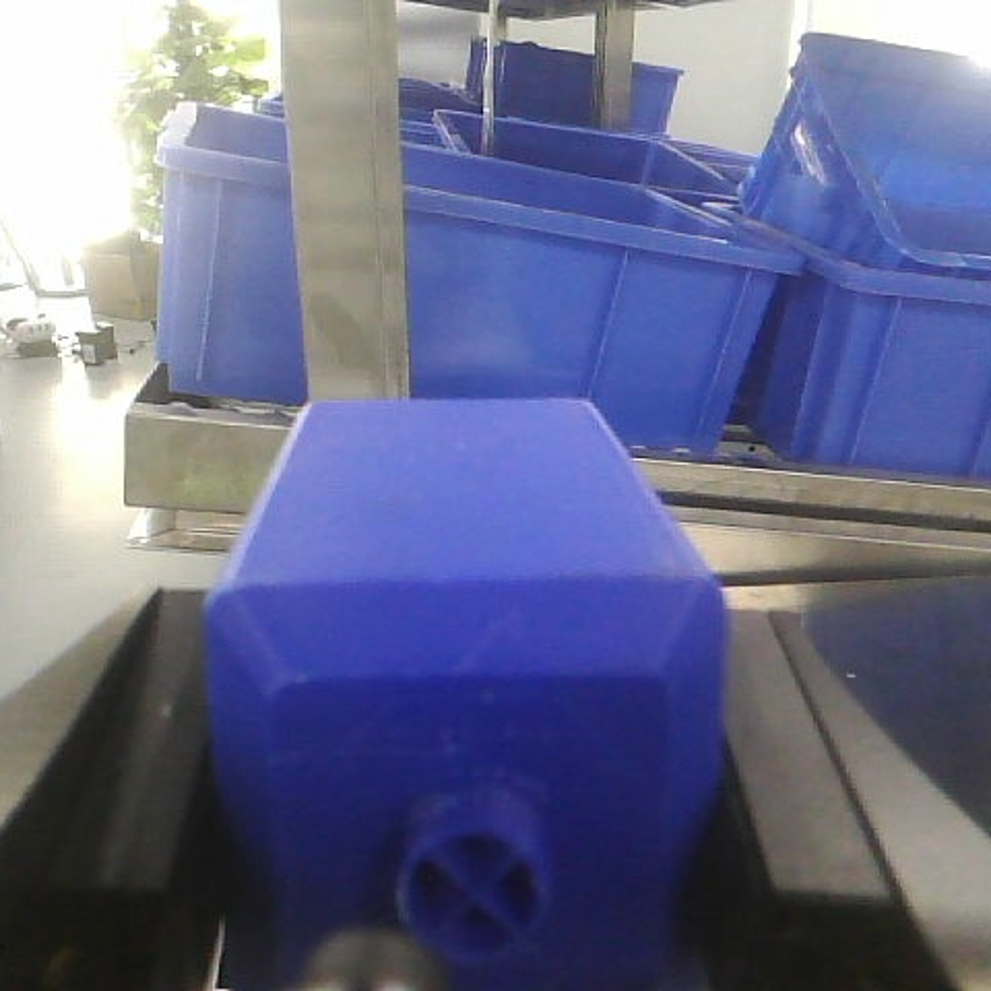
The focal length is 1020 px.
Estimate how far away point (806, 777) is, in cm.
8.4
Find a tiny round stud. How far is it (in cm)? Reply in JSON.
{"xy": [471, 882], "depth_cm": 7.9}
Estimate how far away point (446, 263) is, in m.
0.75
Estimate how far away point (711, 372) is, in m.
0.81
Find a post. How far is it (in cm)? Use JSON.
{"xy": [347, 209], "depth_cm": 57.6}
